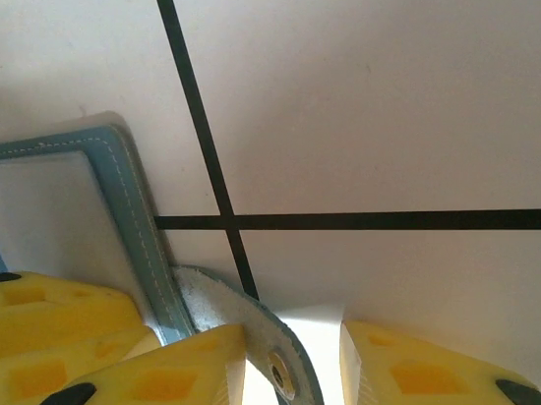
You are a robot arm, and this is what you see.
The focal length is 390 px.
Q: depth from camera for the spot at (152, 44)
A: roughly 82 millimetres
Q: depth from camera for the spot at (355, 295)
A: roughly 87 millimetres
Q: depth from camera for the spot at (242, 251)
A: roughly 97 millimetres
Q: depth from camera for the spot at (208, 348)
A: roughly 77 millimetres
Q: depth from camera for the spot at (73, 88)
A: roughly 98 millimetres
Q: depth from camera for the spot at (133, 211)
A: roughly 103 millimetres
